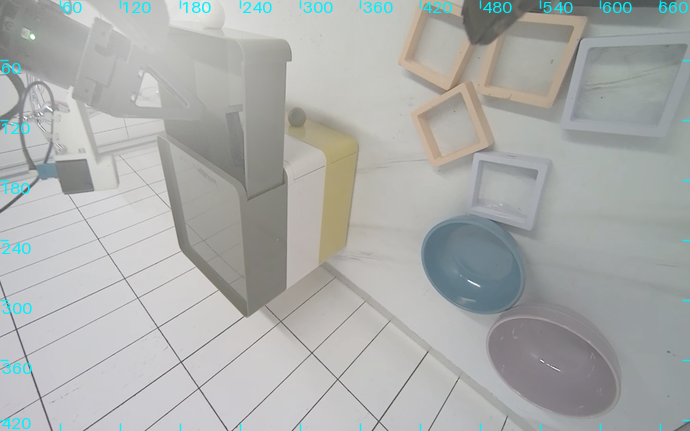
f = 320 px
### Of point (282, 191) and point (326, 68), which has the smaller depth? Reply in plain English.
Looks like point (282, 191).

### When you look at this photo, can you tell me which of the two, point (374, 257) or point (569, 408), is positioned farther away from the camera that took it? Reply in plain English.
Farther: point (374, 257)

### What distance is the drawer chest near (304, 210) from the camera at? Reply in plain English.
Its depth is about 0.436 meters.

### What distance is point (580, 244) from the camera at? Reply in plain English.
That's 0.344 meters.

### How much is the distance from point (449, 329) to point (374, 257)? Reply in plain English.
~0.157 meters

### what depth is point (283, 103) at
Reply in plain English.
Somewhere near 0.328 meters.

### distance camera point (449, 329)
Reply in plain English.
0.503 meters or so.

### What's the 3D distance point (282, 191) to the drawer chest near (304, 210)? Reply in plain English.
Roughly 0.061 meters in a straight line.

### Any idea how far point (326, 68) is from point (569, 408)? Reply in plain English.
Straight line: 0.500 meters.

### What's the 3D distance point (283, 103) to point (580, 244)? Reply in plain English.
Straight line: 0.339 meters.

